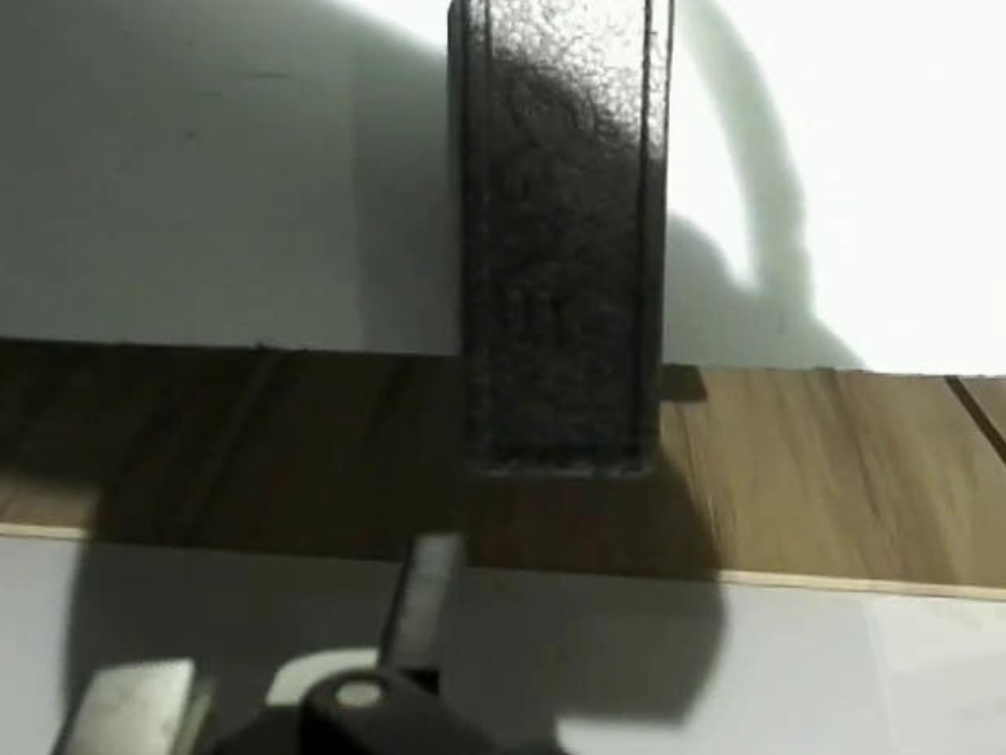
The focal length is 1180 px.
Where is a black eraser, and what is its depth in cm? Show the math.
Location: (565, 216)
Edges: (461, 216), (665, 216)
Apparent span = 665 - 461 = 204 px
Physical span ~ 4.8 cm
Depth = focal length * physical span / apparent span = 1180 * 4.8 / 204 = 27.8 cm
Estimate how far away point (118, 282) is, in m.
0.316
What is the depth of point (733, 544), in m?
0.551
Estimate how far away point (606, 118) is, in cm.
27.5
